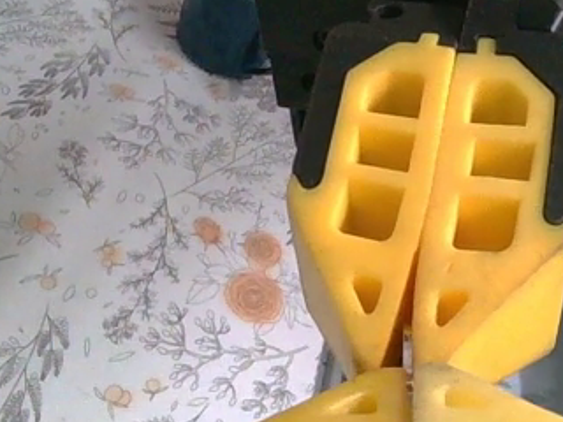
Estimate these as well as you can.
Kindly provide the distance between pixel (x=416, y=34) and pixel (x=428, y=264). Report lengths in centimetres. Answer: ~4.9 cm
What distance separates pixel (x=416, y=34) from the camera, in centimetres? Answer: ~13.1 cm
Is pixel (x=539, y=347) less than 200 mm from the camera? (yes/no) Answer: Yes
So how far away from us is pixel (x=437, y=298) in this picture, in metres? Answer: ~0.106 m
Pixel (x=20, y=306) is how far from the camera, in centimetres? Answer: ~39.3 cm
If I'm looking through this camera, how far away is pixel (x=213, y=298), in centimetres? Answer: ~44.1 cm
